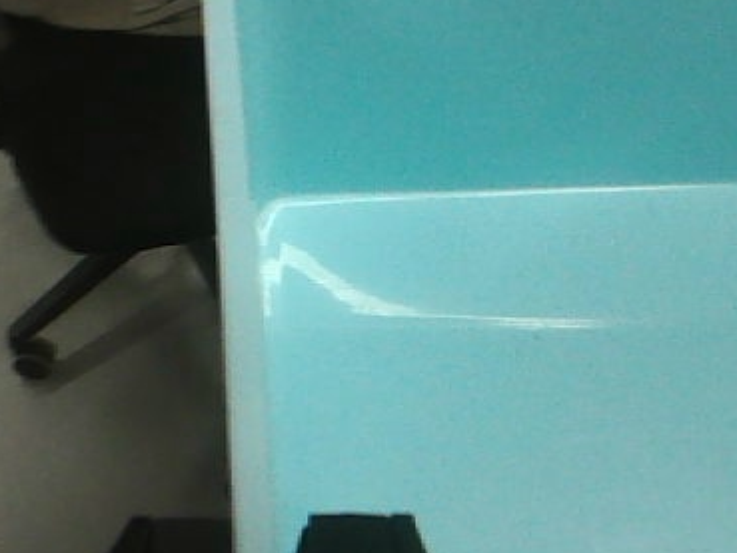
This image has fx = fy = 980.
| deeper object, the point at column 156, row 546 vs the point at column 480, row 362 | the point at column 480, row 362 |
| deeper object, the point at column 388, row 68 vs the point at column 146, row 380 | the point at column 146, row 380 |
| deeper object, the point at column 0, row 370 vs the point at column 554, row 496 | the point at column 0, row 370 |
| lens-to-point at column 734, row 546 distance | 21.4 centimeters |
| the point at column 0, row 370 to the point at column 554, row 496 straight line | 130.3 centimeters |
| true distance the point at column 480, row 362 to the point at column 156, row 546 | 13.4 centimeters |
